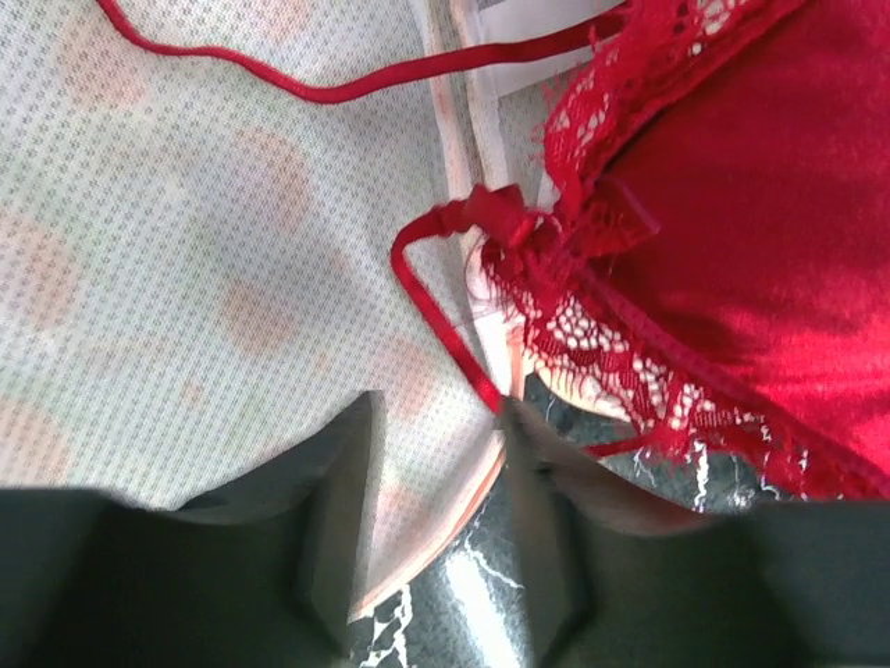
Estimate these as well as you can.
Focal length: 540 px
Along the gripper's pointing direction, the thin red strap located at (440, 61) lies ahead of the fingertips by 0.08 m.
